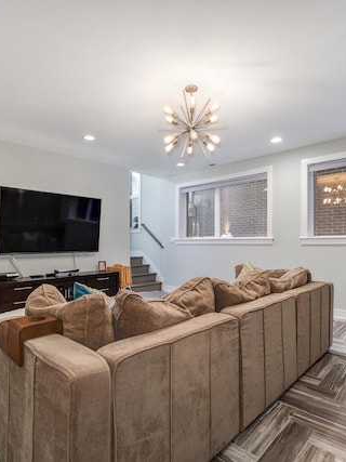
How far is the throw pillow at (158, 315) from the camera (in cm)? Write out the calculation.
Opposite edges: (114, 336), (193, 316)
Physical span ~ 39.8 cm
Apparent span = sqrt((193 - 114)**2 + (336 - 316)**2) = 81 px
Focal length ~ 290 px
Distance = focal length * physical span / apparent span = 290 * 39.8 / 81 = 142.5 cm
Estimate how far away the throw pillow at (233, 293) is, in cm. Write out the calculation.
Opposite edges: (214, 298), (255, 298)
Physical span ~ 26.8 cm
Apparent span = 255 - 214 = 41 px
Distance = focal length * physical span / apparent span = 290 * 26.8 / 41 = 189.6 cm
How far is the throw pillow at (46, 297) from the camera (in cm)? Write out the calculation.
Opposite edges: (24, 307), (64, 297)
Physical span ~ 25.1 cm
Apparent span = sqrt((64 - 24)**2 + (307 - 297)**2) = 41 px
Distance = focal length * physical span / apparent span = 290 * 25.1 / 41 = 177.5 cm
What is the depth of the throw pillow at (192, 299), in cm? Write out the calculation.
Opposite edges: (162, 298), (215, 298)
Physical span ~ 32.1 cm
Apparent span = 215 - 162 = 53 px
Distance = focal length * physical span / apparent span = 290 * 32.1 / 53 = 175.6 cm
